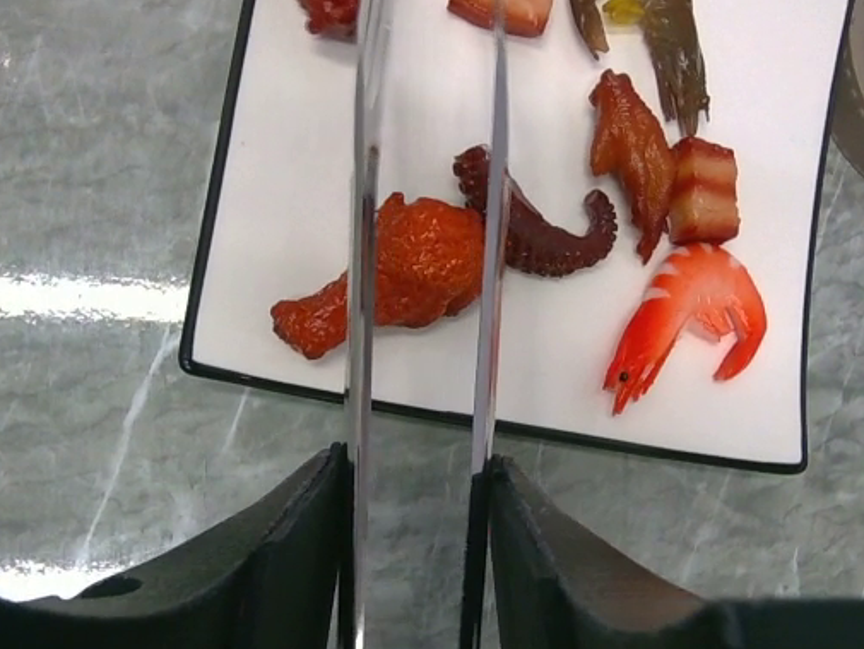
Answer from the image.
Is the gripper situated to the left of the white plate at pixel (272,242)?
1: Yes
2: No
2: No
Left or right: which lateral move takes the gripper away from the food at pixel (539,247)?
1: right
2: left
2: left
